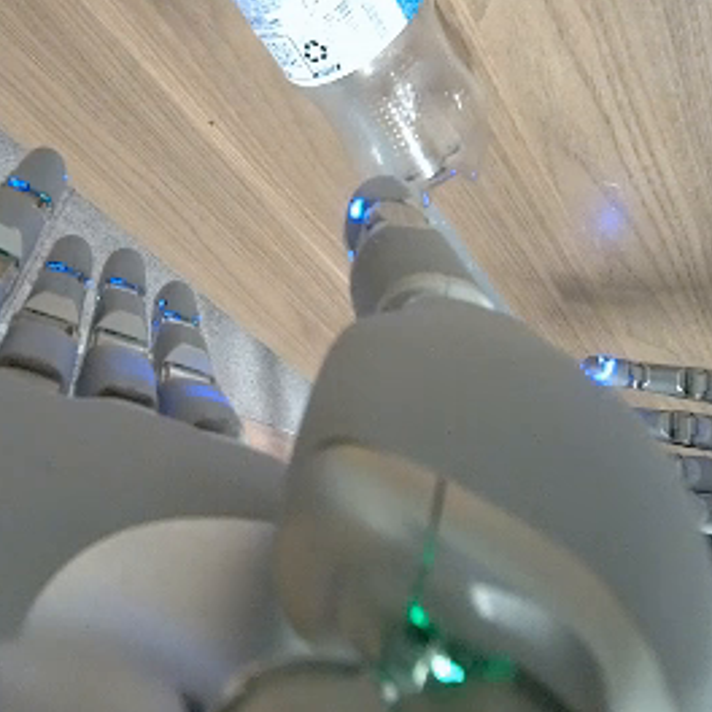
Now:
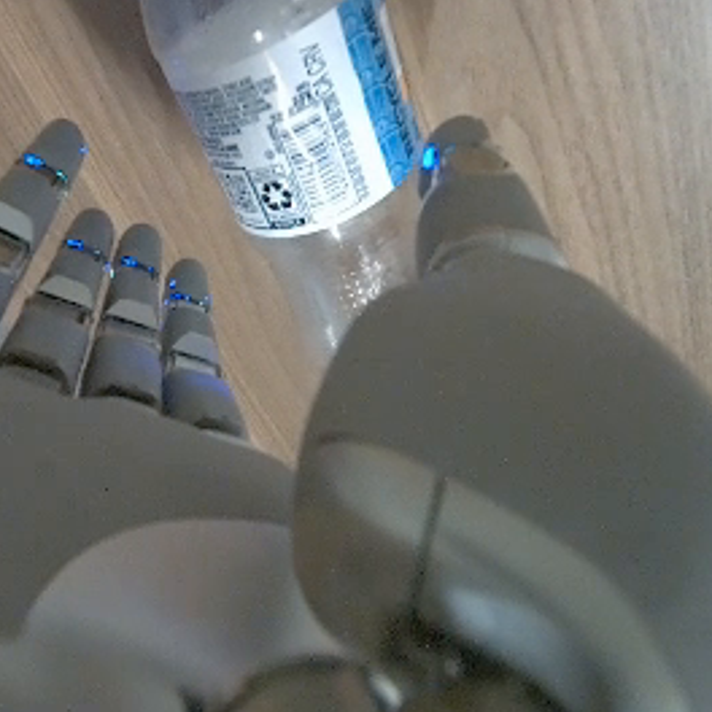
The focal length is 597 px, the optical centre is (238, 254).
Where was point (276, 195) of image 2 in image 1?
[315, 51]
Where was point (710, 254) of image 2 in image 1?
[689, 13]
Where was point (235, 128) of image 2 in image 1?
[275, 5]
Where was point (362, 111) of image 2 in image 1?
out of view
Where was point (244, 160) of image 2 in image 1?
[285, 29]
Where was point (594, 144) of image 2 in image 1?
out of view
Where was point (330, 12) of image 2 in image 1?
out of view
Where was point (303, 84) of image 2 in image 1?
out of view
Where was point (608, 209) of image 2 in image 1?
out of view
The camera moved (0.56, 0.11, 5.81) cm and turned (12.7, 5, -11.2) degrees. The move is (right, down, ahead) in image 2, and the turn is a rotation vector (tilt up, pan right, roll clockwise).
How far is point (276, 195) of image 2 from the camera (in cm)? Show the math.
In image 1: (315, 51)
Lens distortion: small, but non-square pixels can throw off triangulation
Estimated depth ≈ 17.0 cm
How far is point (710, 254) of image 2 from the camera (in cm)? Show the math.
In image 1: (689, 13)
Lens distortion: small, but non-square pixels can throw off triangulation
Estimated depth ≈ 19.7 cm
